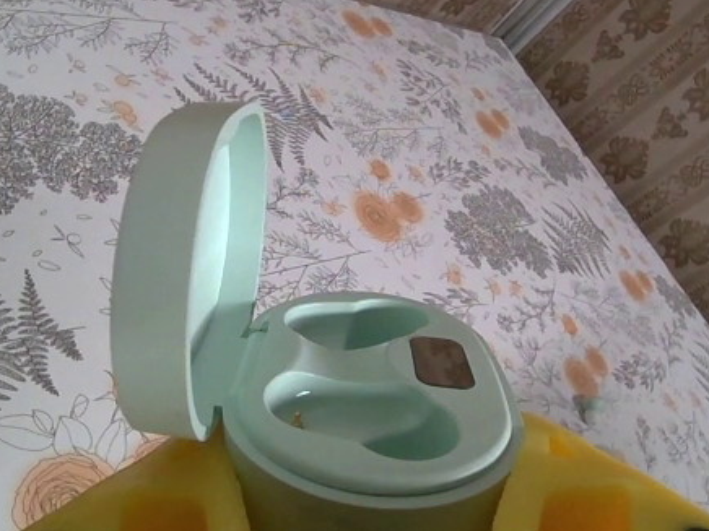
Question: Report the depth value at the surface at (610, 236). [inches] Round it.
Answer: about 29 inches

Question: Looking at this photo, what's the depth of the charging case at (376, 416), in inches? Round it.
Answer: about 3 inches

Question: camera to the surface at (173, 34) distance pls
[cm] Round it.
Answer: about 45 centimeters

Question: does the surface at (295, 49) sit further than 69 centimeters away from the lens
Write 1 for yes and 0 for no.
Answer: 0

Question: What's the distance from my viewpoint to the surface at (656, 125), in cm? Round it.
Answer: about 84 centimeters

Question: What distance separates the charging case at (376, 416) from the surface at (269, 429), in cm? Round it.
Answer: about 2 centimeters

